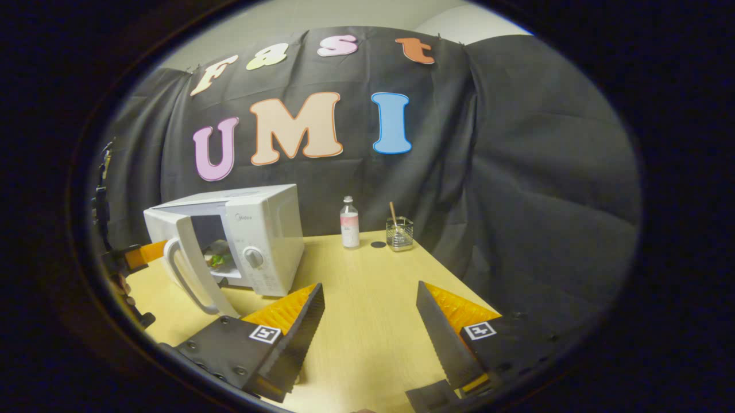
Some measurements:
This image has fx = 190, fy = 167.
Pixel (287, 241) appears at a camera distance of 0.405 m.
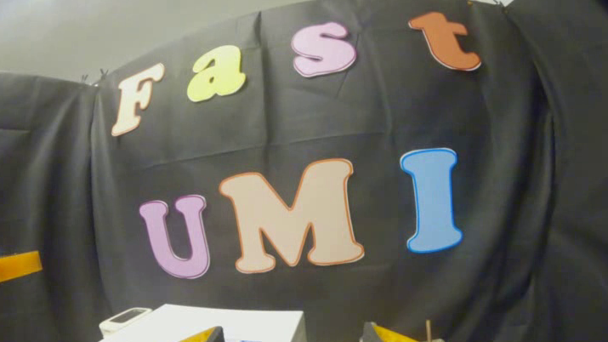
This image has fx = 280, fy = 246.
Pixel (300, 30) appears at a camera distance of 0.810 m.
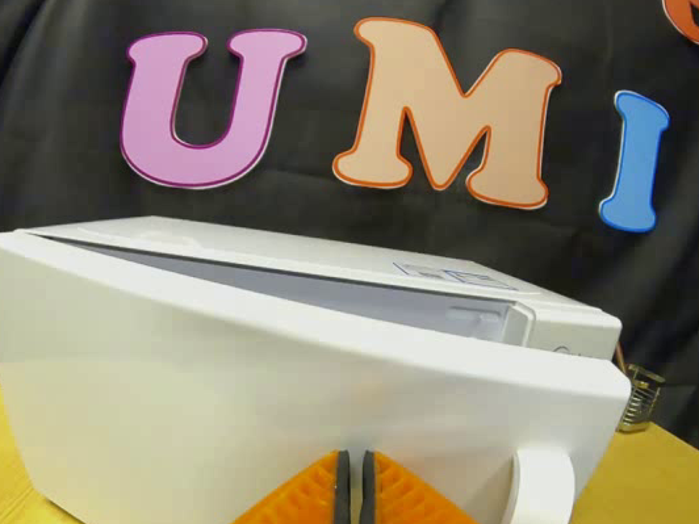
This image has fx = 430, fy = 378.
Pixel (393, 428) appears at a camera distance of 0.133 m.
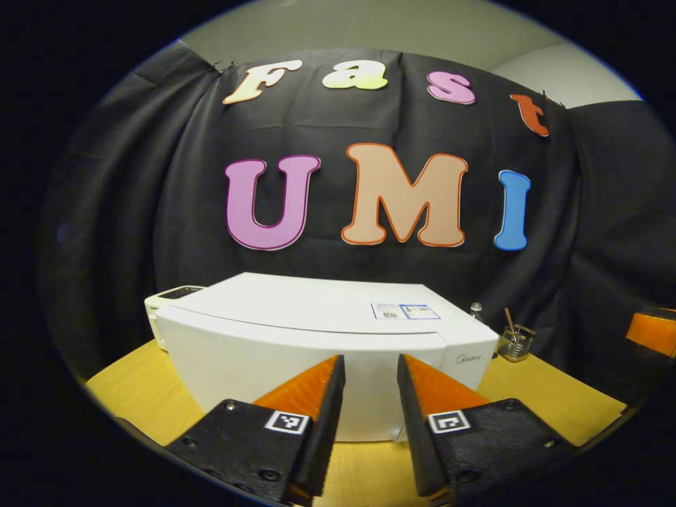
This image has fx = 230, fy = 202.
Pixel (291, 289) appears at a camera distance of 0.363 m.
